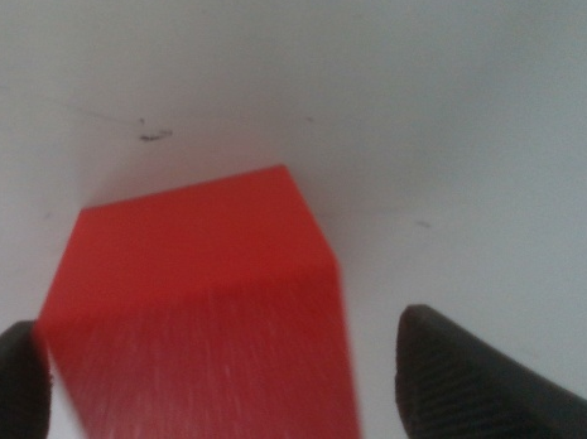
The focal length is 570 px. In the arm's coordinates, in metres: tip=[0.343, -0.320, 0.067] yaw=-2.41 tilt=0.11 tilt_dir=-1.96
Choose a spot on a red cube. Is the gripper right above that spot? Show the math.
Red cube: pixel (210, 302)
Where the gripper would land: (233, 351)
Offset right in the picture: about -0.007 m
Offset up in the picture: about 0.021 m
Picture right, in the arm's axes = (cos(yaw), sin(yaw)) = (cos(-2.41), sin(-2.41)) = (-0.744, -0.668)
Picture up, in the arm's axes = (-sin(yaw), cos(yaw)) = (0.668, -0.744)
Move = offset right * picture right + offset up * picture up = -0.007 * (-0.744, -0.668) + 0.021 * (0.668, -0.744) = (0.019, -0.011) m
Target = tip + move = (0.343, -0.320) + (0.019, -0.011) = (0.362, -0.331) m
Distance to move = sqrt(0.019^2 + (-0.011)^2) = 0.022 m
Lined up (within 0.02 m)? 0.022 >= 0.02, so no
